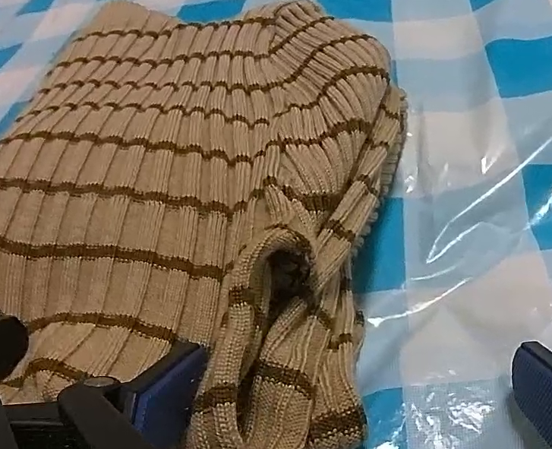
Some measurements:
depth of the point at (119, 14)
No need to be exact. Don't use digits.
Thirty-three centimetres.
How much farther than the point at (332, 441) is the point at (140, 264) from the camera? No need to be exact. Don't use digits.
Four centimetres.
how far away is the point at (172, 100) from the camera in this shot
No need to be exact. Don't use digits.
Twenty-five centimetres.
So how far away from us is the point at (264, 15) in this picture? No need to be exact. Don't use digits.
Twenty-eight centimetres.
